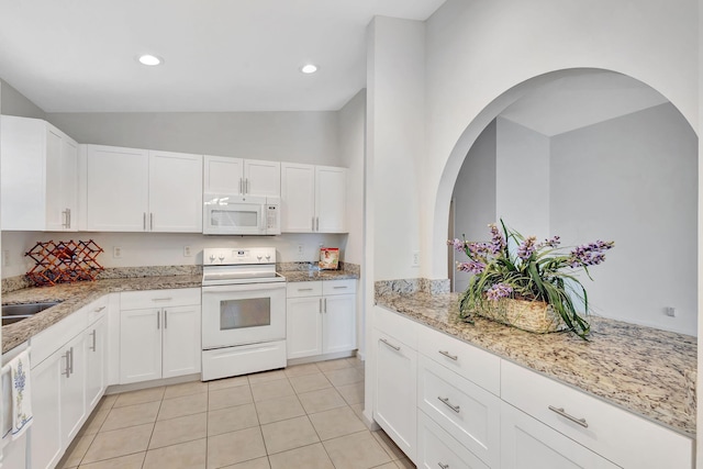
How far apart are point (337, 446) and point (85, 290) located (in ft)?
6.98

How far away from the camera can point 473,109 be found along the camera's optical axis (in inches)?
78.6

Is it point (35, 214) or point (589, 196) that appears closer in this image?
point (35, 214)

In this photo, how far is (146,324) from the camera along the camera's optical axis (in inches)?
110

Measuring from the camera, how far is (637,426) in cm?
89

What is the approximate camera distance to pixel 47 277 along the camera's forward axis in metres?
2.76

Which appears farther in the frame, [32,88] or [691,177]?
[691,177]

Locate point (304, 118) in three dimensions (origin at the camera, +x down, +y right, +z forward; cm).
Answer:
(-137, -55, 397)

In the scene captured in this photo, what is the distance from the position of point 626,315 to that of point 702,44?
408 cm

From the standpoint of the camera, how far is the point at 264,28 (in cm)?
222

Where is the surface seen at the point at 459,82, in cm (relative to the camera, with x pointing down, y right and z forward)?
(-95, 68, 211)

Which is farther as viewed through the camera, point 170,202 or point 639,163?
point 639,163

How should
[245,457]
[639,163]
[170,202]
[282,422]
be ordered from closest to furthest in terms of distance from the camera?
[245,457], [282,422], [170,202], [639,163]

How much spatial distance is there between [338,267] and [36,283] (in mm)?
2723

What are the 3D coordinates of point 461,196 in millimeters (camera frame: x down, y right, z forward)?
(-493, 1417, 4324)

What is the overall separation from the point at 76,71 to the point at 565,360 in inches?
134

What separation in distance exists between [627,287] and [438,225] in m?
3.02

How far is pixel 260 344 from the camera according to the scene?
10.4ft

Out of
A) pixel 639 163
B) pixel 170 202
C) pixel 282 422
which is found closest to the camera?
pixel 282 422

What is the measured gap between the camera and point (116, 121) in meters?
3.27

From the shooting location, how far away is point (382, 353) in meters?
2.17

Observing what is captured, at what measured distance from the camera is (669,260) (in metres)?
3.52

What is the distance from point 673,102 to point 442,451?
5.54 ft
